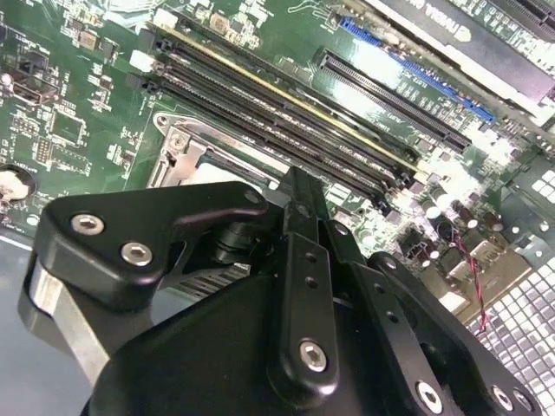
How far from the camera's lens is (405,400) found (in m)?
0.064

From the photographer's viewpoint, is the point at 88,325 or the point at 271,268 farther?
the point at 271,268

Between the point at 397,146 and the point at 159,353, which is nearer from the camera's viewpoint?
the point at 159,353

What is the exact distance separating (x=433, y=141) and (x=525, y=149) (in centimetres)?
5.3

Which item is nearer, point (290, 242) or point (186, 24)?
point (290, 242)

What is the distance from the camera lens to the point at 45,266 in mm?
70

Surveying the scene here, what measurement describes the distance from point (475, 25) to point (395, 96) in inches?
2.74

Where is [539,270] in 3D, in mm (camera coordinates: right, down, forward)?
(143, 35, 184)

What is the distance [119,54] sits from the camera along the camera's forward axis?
0.556 feet

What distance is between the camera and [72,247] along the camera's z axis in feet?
0.219

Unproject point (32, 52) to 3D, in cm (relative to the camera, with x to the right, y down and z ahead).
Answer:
(-12.1, -7.6, 16.9)

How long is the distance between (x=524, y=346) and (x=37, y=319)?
315 millimetres

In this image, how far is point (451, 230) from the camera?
0.202 meters

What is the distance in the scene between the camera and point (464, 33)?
9.9cm

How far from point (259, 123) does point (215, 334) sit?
0.135 meters

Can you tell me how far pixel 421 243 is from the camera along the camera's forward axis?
0.211 m

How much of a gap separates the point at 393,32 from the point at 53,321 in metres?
0.116

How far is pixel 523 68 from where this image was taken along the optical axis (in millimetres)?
103

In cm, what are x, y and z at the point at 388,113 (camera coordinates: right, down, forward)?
(5.9, -4.9, 18.2)

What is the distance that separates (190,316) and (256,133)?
0.429 ft

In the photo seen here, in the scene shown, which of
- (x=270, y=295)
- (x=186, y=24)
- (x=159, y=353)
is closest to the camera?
(x=159, y=353)

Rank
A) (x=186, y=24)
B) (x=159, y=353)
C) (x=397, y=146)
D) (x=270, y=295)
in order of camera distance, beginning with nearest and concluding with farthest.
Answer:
(x=159, y=353), (x=270, y=295), (x=186, y=24), (x=397, y=146)

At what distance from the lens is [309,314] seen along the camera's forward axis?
74mm
